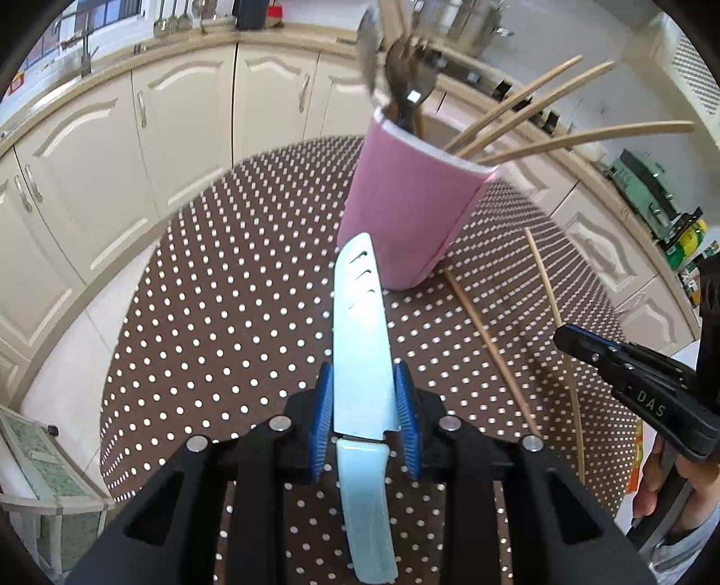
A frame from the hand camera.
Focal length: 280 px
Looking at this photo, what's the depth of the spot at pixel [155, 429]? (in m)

0.109 m

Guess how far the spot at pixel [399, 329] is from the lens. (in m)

0.184 m

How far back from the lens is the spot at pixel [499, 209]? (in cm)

31.7 cm

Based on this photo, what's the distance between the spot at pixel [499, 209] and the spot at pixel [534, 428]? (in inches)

10.6 in

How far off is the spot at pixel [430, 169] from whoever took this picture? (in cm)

11.9 cm

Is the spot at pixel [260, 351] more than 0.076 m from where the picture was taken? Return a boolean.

true

